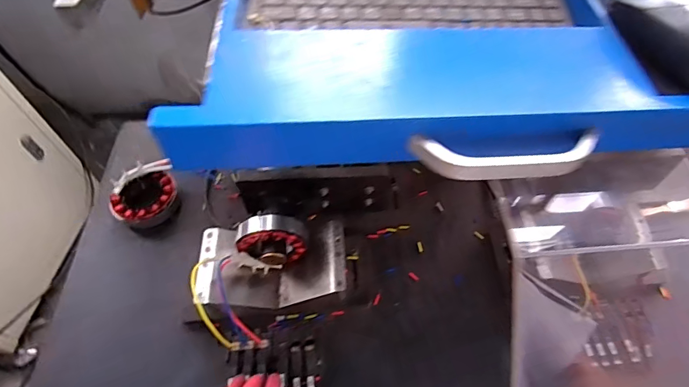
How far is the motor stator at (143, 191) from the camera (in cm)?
61.9
